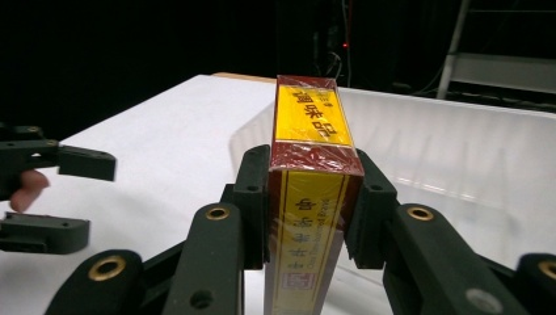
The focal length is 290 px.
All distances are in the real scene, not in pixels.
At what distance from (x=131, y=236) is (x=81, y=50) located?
0.94 m

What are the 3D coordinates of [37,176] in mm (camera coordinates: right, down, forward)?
(-184, 15, 216)

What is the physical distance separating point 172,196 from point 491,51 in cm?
184.4

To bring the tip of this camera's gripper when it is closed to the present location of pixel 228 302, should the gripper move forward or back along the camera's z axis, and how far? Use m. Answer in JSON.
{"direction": "back", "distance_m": 0.065}

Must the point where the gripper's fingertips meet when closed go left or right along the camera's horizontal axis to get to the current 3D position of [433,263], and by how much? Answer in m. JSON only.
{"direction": "right", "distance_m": 0.020}

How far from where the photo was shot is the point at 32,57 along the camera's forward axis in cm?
84.0

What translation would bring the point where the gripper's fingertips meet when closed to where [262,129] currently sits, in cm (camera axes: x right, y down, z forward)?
(-2.2, -3.2, 15.3)

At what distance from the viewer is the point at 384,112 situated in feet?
0.89

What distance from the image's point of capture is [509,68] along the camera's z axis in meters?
1.42

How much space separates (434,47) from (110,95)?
1719 mm

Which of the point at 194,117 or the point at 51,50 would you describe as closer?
the point at 194,117

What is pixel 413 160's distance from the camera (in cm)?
27.6

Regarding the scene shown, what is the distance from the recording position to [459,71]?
1527 millimetres

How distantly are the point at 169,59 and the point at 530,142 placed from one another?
126.6 centimetres

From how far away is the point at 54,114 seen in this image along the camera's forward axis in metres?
0.92

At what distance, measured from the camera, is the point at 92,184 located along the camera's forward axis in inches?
14.06

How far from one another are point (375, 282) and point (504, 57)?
5.599 ft

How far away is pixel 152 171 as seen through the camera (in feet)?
1.20

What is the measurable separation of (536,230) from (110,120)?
59.9 centimetres

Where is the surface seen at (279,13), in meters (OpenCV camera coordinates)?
(0.013, -0.730, 1.447)

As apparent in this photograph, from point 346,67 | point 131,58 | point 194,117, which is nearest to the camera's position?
point 194,117

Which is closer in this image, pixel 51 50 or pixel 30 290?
pixel 30 290

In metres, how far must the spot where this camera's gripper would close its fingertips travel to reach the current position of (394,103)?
0.19

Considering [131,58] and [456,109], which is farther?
[131,58]

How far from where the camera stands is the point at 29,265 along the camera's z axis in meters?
0.26

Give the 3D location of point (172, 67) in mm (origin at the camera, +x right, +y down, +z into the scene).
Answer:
(-459, -392, 1244)

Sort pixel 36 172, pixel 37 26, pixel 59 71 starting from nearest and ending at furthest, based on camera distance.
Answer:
pixel 36 172 → pixel 37 26 → pixel 59 71
